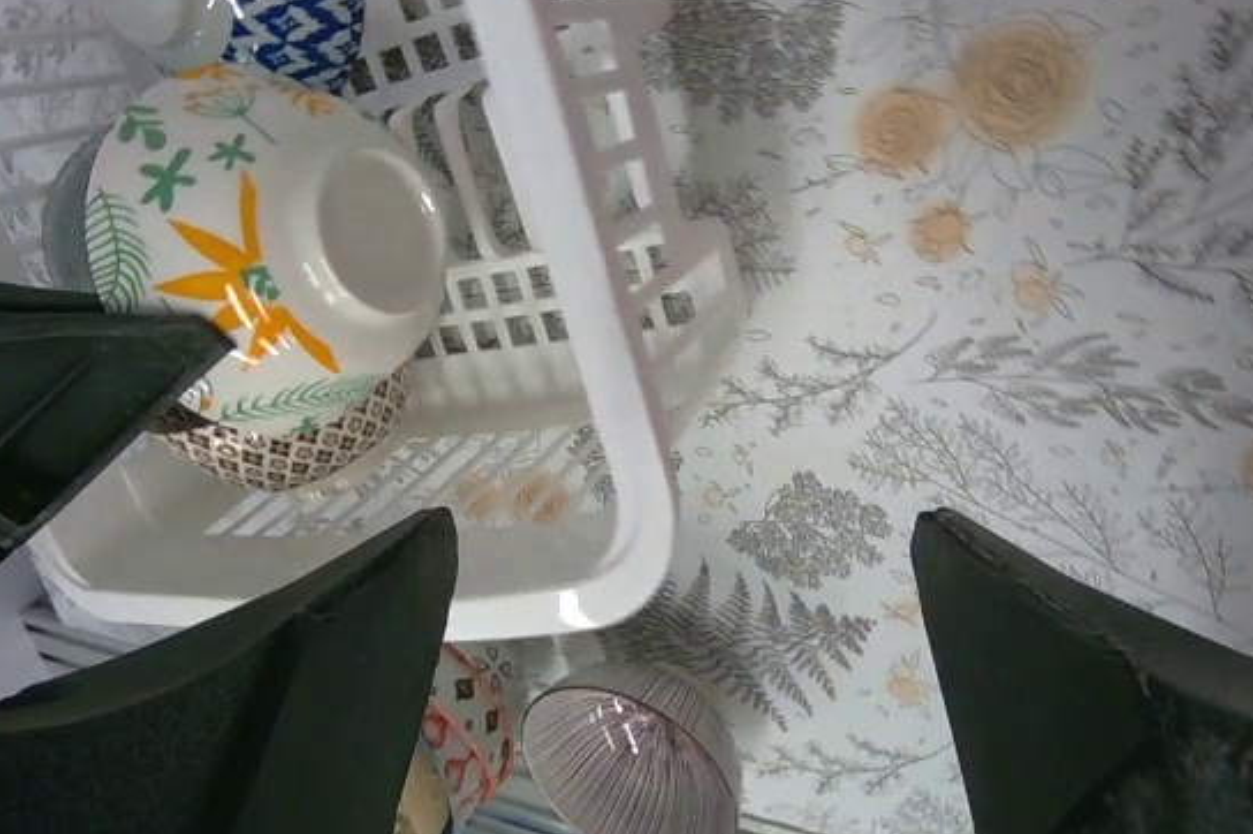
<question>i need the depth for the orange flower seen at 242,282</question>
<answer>259mm.</answer>
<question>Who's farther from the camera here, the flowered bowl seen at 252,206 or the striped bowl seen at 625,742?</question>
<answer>The striped bowl.</answer>
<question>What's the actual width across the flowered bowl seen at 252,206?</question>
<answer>112mm.</answer>
